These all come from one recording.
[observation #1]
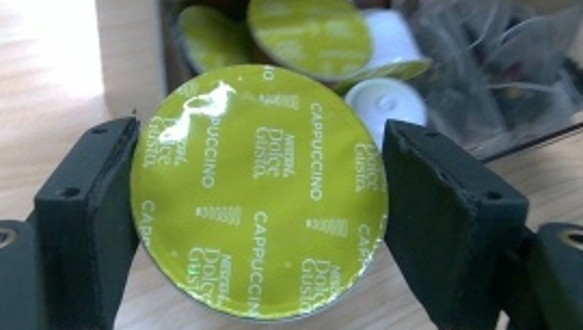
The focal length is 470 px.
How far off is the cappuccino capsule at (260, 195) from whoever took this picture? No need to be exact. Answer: 3 inches
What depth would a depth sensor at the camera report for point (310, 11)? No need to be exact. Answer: 8 inches
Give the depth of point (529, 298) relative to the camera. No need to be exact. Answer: 3 inches
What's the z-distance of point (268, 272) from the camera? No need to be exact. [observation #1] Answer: 3 inches
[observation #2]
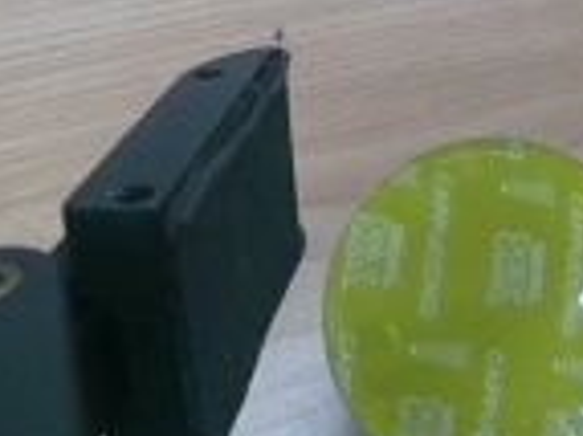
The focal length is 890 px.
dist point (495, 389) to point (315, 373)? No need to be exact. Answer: 2 inches
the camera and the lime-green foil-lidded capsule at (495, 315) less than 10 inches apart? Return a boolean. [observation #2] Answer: true
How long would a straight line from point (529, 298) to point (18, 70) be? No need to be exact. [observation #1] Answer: 12 inches
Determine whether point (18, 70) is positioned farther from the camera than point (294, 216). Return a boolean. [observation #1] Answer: true
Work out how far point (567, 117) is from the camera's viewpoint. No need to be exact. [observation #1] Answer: 10 inches
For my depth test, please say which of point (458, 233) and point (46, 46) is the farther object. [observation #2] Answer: point (46, 46)
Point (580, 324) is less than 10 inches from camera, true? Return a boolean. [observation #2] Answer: true
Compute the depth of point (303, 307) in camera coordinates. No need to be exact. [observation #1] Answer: 3 inches
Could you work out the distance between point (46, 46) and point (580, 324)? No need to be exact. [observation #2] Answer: 5 inches
